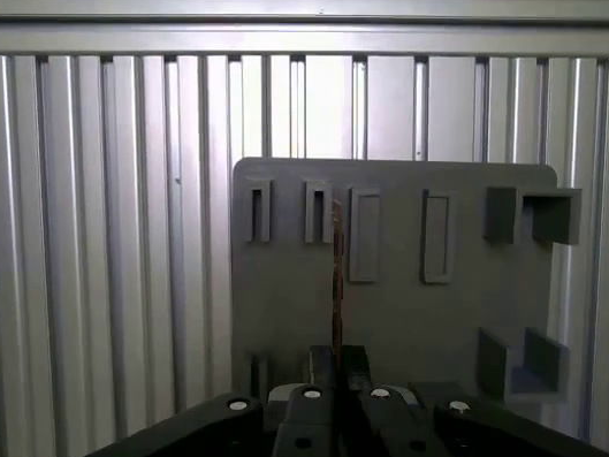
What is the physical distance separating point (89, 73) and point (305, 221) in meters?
0.163

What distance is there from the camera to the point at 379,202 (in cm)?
28.4

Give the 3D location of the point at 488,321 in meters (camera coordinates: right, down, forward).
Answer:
(0.119, 0.060, 0.297)

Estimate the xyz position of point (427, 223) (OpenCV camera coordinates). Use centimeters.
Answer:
(7.6, -0.3, 28.1)

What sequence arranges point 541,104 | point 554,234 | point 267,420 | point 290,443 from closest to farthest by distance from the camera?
1. point 290,443
2. point 267,420
3. point 554,234
4. point 541,104

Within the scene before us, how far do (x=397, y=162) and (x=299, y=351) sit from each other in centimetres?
13.5

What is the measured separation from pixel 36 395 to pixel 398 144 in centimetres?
28.8

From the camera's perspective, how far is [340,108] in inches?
11.32

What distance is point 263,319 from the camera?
0.289m

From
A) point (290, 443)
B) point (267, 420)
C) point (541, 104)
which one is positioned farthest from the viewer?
point (541, 104)

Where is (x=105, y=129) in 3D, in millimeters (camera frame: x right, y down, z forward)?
(-126, -63, 284)

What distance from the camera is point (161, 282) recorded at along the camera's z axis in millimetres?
293

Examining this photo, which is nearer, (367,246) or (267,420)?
(267,420)

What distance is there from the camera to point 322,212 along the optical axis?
274mm

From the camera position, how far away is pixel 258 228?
27.5 cm

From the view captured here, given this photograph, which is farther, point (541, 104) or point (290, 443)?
point (541, 104)

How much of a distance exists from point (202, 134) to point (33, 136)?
0.105 m

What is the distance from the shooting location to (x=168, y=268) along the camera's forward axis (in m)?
0.291

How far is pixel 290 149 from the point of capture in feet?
0.946

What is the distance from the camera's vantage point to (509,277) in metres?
0.295

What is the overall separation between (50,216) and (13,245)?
29 millimetres

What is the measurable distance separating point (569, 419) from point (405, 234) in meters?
0.177

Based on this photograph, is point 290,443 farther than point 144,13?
No
